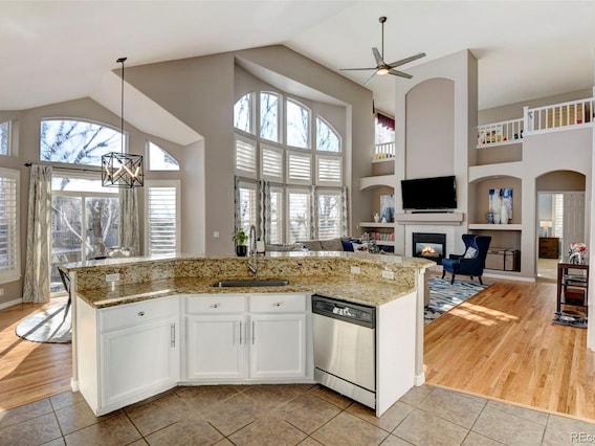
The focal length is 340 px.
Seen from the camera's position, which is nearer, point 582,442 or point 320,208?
point 582,442

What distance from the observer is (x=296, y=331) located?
2.84 meters

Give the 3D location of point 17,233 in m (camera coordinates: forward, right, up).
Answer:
(5.58, -4.57, -0.18)

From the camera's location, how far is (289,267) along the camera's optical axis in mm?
3379

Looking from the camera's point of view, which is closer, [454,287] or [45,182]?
[45,182]

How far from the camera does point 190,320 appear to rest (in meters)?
2.82

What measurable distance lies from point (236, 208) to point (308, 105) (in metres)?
4.27

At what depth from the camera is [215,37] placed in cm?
545

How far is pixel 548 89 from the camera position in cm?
981

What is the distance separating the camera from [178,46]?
5239 mm

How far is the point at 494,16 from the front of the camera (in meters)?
6.55

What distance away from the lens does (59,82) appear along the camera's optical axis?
4843 mm

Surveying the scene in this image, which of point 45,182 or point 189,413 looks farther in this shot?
point 45,182

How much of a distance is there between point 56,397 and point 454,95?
30.4ft

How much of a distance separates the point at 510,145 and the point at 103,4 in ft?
27.7

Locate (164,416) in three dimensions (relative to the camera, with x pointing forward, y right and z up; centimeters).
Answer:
(251, -98, -143)

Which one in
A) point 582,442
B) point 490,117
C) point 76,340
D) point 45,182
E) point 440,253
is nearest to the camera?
point 582,442

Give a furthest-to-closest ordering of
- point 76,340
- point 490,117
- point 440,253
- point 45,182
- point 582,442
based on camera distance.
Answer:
1. point 490,117
2. point 440,253
3. point 45,182
4. point 76,340
5. point 582,442

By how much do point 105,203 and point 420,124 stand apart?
7.68 m

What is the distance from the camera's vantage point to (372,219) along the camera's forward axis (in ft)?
35.2

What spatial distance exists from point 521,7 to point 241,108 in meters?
5.81

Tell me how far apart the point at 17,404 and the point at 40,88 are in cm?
420

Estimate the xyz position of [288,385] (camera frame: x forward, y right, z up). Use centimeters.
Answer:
(292, -7, -141)
